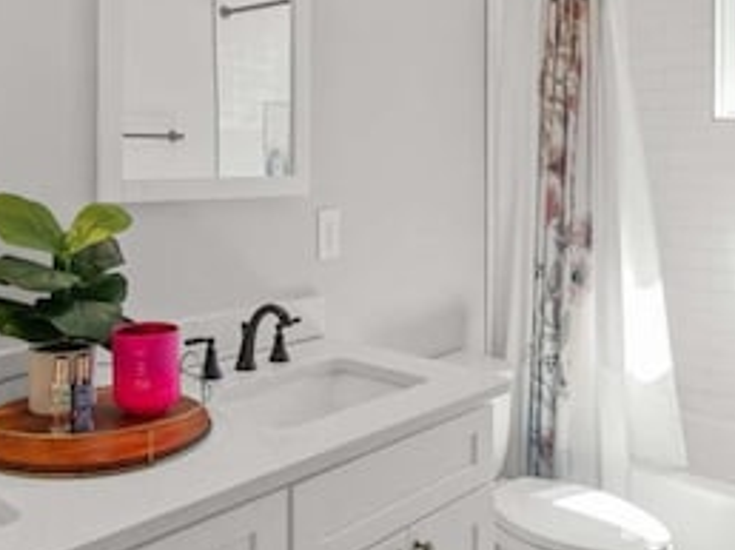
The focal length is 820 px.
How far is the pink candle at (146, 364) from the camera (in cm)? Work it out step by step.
Edges: (146, 321), (146, 418)
True size ≈ 15.7 cm
Apparent size = 418 − 321 = 97 px
Distance = focal length × true size ÷ apparent size = 820 × 15.7 ÷ 97 = 132.7 cm
